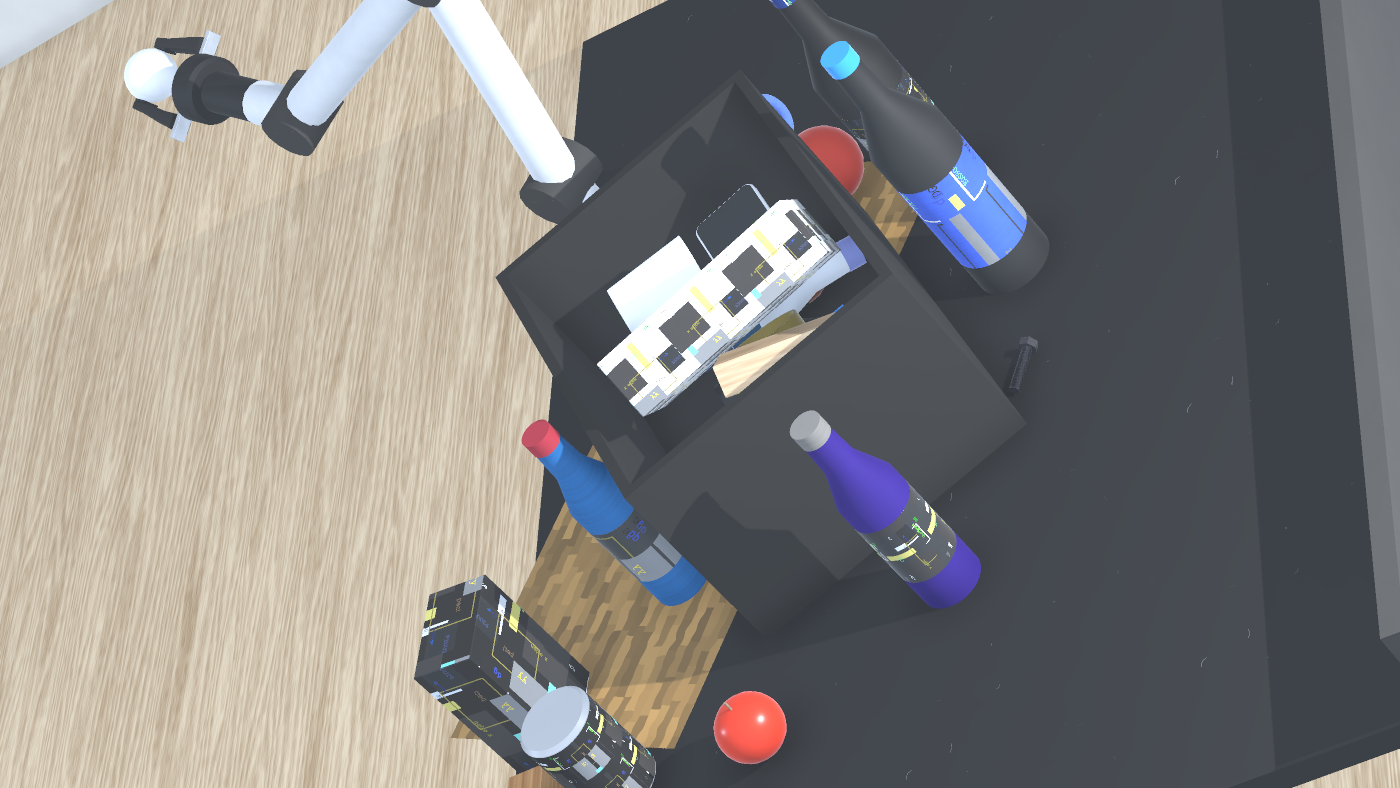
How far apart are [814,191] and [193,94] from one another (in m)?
0.71

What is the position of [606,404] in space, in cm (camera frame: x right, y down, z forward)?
(-8.6, 1.0, 376.7)

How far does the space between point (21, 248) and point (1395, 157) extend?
12.402ft

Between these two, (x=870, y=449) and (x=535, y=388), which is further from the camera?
(x=535, y=388)

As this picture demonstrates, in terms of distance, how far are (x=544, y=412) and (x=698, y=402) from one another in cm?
180.7

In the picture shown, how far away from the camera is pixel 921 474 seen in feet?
11.81

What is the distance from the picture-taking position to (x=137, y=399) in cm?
634.8

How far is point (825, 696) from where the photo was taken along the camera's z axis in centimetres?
354.7

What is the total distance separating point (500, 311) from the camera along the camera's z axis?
232.68 inches

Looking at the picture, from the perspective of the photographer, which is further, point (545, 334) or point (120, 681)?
point (120, 681)

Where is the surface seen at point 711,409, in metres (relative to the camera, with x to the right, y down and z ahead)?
(0.011, 0.015, 3.884)

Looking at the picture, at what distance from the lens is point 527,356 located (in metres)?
5.80

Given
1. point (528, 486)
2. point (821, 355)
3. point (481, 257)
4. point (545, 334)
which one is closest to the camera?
point (821, 355)

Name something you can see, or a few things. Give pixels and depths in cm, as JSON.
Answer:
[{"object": "can", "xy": [584, 743], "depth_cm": 354.7}, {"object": "box", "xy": [490, 663], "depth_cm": 362.3}]

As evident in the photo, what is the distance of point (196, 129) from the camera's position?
6.75 m

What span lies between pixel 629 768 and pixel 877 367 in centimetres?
41.5

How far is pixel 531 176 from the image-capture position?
13.146ft

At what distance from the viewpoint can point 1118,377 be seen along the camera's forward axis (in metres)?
3.58
